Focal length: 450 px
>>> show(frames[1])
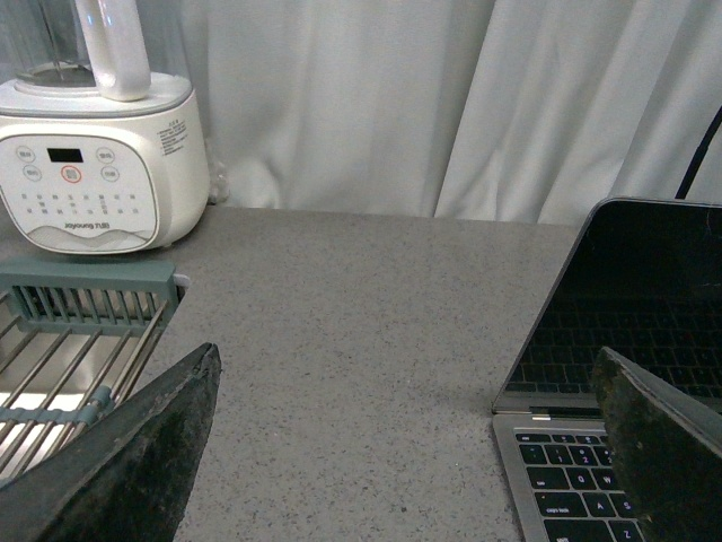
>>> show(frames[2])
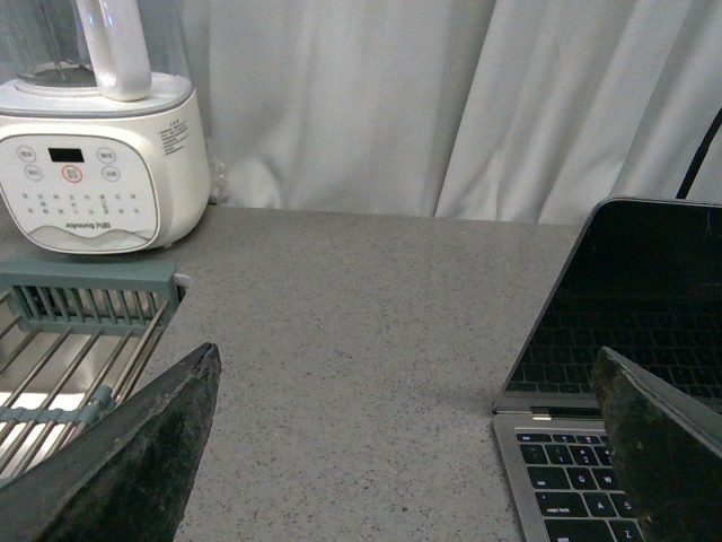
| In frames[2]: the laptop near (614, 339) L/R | right |
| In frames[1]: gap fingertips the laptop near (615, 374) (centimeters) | 4.3 |
